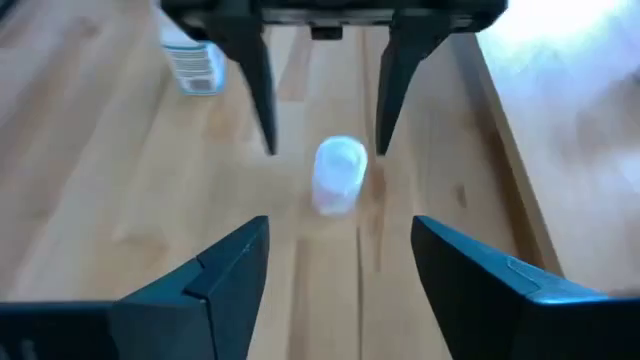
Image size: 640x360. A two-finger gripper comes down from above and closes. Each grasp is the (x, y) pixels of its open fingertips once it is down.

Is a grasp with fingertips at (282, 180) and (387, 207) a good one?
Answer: Yes

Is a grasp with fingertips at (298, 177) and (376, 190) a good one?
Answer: Yes

